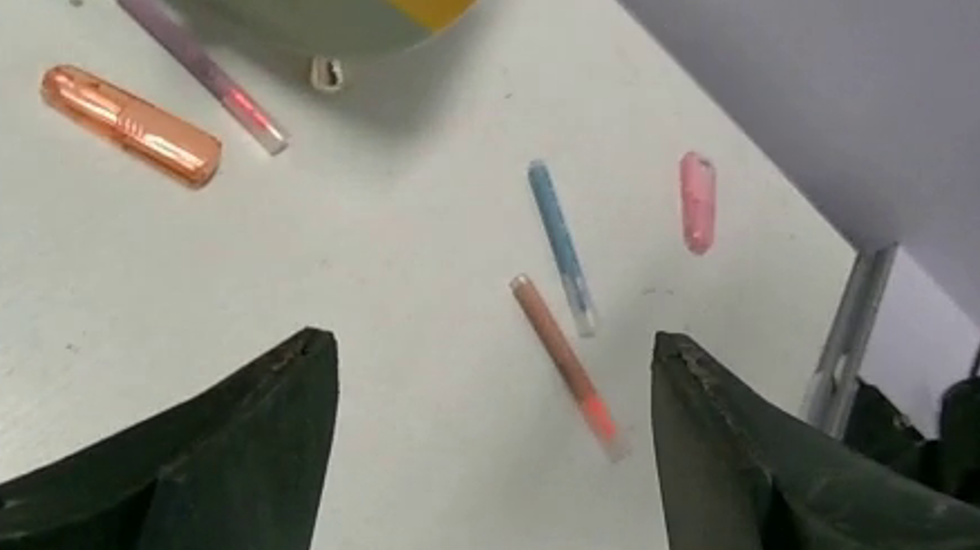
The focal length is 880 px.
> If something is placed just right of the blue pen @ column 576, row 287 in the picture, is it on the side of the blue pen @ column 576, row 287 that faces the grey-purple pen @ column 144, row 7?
no
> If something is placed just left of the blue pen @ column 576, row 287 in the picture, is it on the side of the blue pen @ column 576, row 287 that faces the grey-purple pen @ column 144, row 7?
yes
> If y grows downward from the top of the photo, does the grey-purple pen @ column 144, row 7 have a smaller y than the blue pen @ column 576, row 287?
yes
